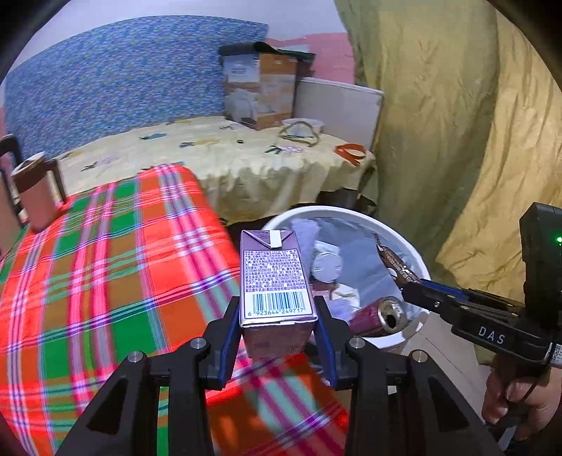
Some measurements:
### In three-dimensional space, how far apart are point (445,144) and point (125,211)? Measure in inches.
41.2

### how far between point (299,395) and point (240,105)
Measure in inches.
56.5

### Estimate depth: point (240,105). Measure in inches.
44.7

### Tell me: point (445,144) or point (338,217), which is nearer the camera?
point (338,217)

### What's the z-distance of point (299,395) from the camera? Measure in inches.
5.4

